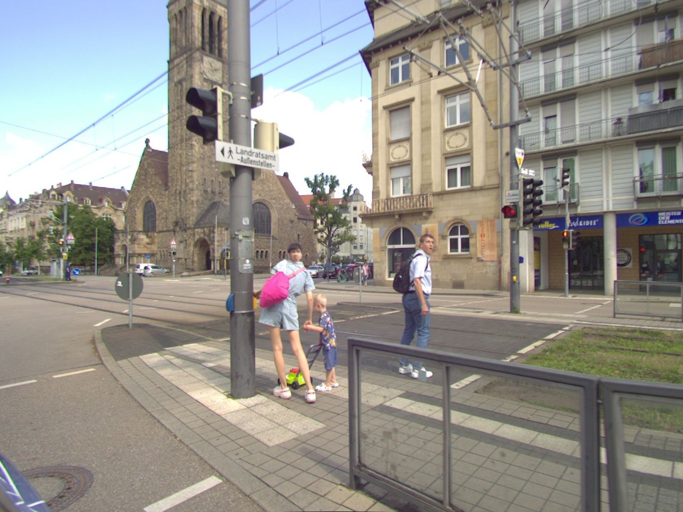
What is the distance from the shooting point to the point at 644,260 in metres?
22.8

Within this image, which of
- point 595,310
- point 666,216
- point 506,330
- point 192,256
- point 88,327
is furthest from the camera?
point 192,256

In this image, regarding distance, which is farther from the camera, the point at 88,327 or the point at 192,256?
the point at 192,256

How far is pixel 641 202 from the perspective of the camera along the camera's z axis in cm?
1942

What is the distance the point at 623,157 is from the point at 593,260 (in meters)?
11.7

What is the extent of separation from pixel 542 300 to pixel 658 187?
7.76 meters

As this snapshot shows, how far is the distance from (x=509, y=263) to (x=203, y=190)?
5138 cm

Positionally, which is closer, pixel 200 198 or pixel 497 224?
pixel 497 224

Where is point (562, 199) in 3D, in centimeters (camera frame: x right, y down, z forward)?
(1103, -274, 2128)

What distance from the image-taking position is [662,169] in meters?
19.1

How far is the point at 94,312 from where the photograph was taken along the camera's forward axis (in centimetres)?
1297

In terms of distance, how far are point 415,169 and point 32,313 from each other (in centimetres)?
2065

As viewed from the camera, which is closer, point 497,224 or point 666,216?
point 666,216

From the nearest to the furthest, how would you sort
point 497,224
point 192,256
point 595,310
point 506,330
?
1. point 506,330
2. point 595,310
3. point 497,224
4. point 192,256

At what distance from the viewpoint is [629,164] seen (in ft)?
64.6

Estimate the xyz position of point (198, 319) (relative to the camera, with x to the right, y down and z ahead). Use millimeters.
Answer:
(-3713, 1596, 11018)

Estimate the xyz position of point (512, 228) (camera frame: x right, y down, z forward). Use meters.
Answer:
(9.08, -1.44, 22.69)

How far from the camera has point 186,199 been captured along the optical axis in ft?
206

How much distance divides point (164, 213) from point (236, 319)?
61.9 metres

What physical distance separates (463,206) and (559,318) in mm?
14486

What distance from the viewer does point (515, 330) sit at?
8.76m

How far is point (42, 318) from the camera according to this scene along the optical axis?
11760 millimetres

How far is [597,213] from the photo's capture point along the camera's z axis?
23.5 meters
